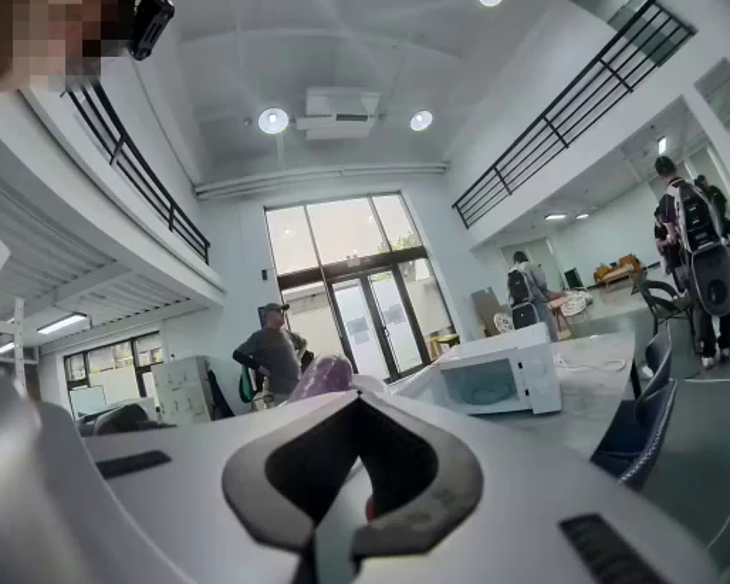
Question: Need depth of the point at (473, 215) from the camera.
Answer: 4.85 m

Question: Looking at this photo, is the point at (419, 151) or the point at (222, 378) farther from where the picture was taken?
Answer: the point at (419, 151)

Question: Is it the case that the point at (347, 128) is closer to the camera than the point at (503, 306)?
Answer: yes

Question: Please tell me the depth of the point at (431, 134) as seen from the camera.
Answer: 4.68 m

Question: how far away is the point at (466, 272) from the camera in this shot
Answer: 4.92 m

